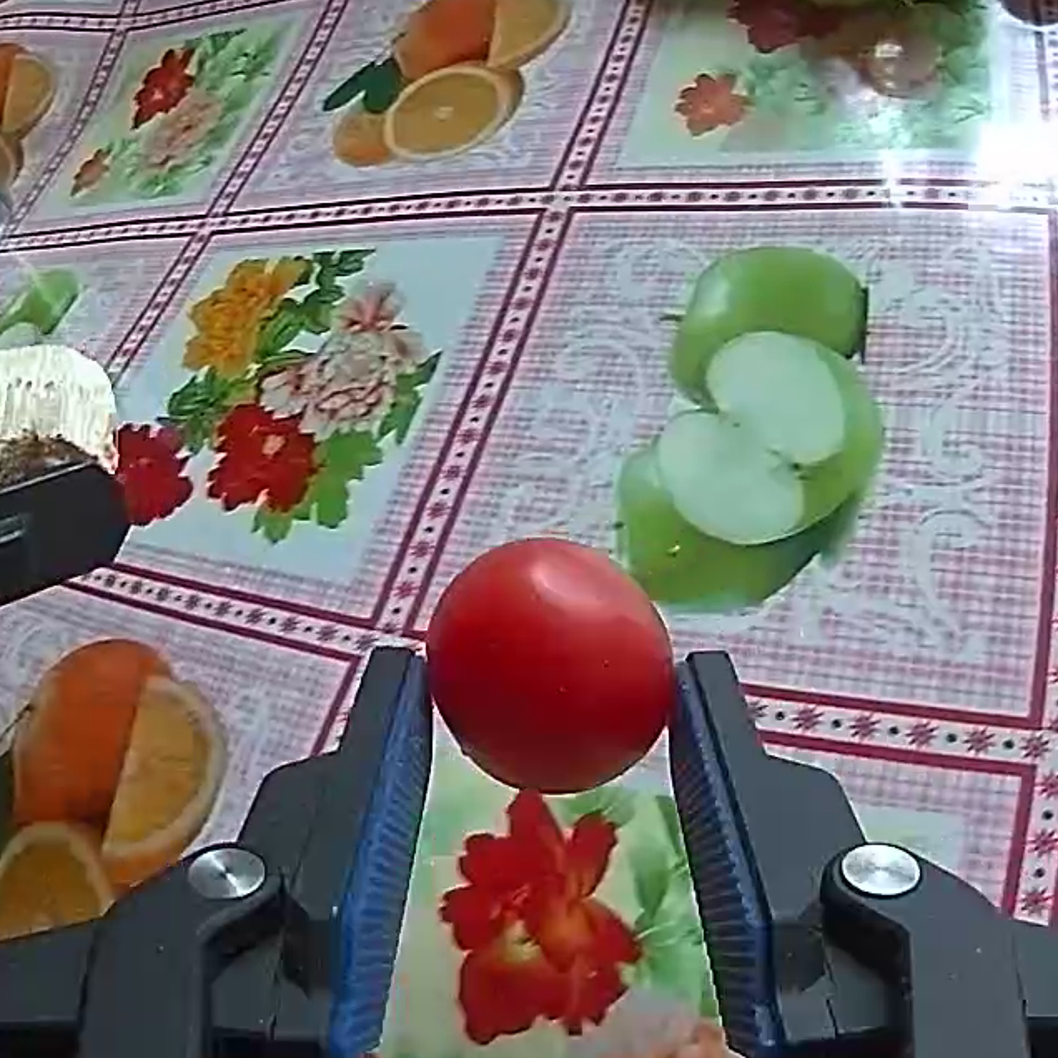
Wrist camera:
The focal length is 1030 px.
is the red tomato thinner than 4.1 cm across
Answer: Yes.
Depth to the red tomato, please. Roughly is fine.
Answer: 11 cm.
